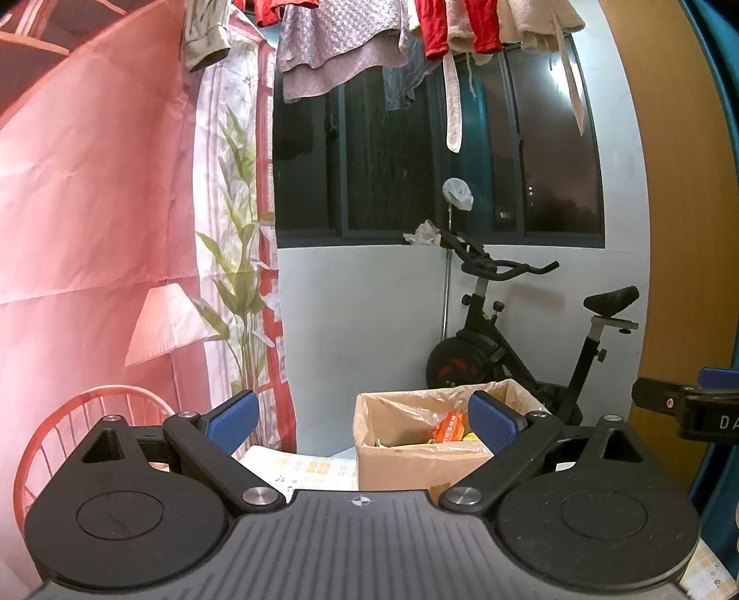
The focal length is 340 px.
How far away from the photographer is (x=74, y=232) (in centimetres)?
33.5

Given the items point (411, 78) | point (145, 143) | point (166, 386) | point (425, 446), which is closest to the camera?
point (425, 446)

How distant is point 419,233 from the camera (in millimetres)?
1836

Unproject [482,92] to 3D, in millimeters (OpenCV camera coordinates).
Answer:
(750, -1350, 1692)

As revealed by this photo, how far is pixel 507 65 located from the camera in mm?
1479

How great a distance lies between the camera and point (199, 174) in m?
0.613

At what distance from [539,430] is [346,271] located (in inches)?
57.10

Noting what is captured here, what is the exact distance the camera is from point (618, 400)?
3.911 feet

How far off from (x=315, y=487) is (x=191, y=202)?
0.628m

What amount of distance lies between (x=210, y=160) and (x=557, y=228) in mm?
1556

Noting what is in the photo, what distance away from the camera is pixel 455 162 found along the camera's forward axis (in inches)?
77.22

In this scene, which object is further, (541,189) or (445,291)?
(445,291)

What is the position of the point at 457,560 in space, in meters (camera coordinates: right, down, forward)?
(0.015, 0.039, 0.043)

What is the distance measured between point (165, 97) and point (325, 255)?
1.009 metres

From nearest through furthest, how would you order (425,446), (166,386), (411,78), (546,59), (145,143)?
(425,446) < (145,143) < (166,386) < (411,78) < (546,59)

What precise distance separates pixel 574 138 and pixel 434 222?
3.190 feet

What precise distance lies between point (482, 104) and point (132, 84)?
6.455 feet

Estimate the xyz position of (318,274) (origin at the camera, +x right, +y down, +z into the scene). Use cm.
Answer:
(-17.2, -16.1, 142.0)

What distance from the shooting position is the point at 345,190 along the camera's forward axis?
5.256ft

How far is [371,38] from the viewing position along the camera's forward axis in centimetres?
81.3

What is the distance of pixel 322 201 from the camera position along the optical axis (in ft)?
5.184

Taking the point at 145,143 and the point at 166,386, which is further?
the point at 166,386

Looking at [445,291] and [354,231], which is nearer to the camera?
[354,231]
